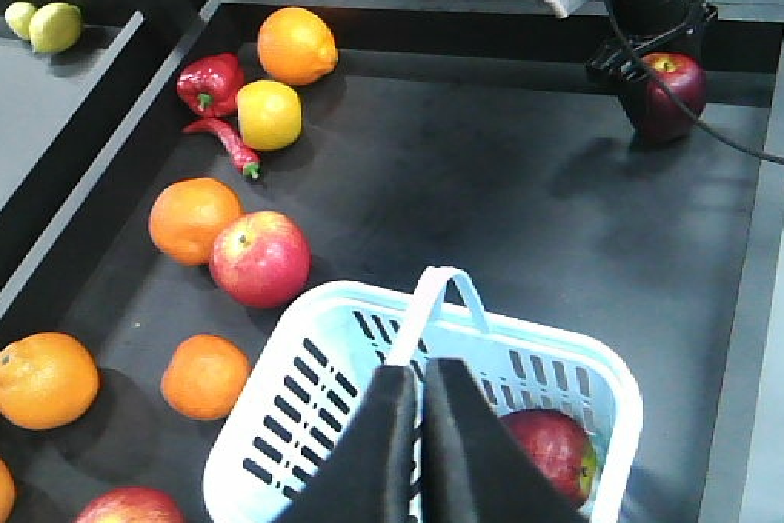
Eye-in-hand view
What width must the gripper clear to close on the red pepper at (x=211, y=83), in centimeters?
About 8.3 cm, judging by the image.
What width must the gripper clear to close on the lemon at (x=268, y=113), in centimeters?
About 7.1 cm, judging by the image.
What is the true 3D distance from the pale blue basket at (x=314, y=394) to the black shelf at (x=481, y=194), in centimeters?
Around 29.2 cm.
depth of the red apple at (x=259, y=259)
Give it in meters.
About 0.723 m from the camera.
